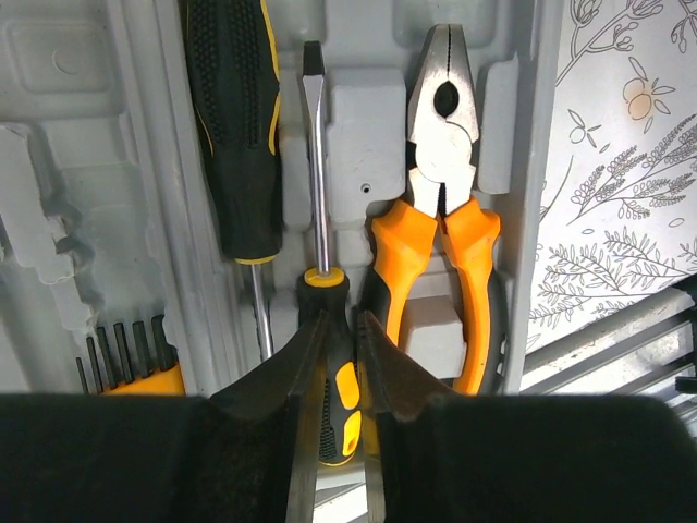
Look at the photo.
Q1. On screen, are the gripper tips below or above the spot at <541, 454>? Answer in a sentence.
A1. In the image, the gripper tips are above the spot at <541, 454>.

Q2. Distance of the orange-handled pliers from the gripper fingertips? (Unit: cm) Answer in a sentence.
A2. It's 7.6 cm.

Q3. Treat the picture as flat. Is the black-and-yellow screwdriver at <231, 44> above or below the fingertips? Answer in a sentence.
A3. The black-and-yellow screwdriver at <231, 44> appears above the fingertips in the picture.

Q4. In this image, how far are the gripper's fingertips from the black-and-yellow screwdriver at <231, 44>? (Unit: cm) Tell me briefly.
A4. Something like 9.1 cm.

